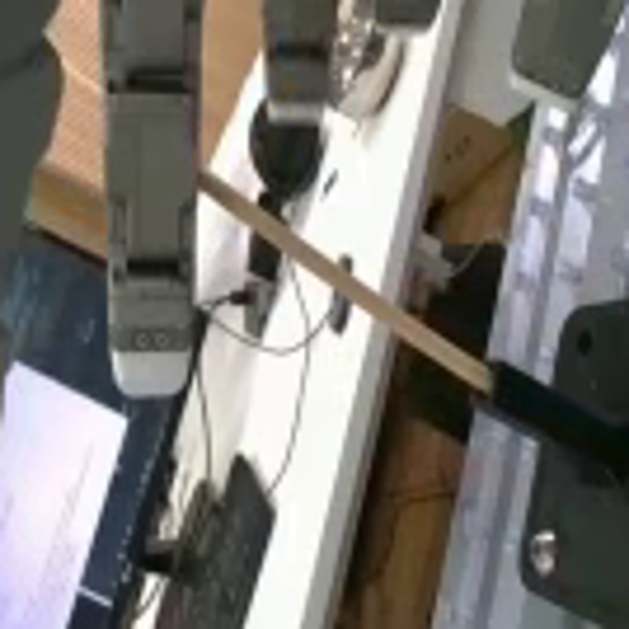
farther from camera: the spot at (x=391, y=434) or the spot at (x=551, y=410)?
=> the spot at (x=391, y=434)
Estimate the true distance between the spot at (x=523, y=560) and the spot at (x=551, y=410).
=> 52mm
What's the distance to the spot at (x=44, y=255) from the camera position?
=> 836mm
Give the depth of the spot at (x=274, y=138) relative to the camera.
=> 888mm
